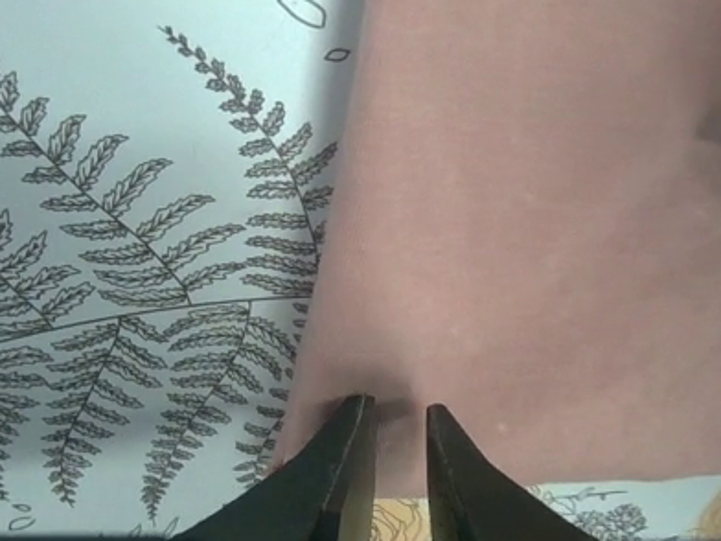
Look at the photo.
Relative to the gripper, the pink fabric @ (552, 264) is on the right.
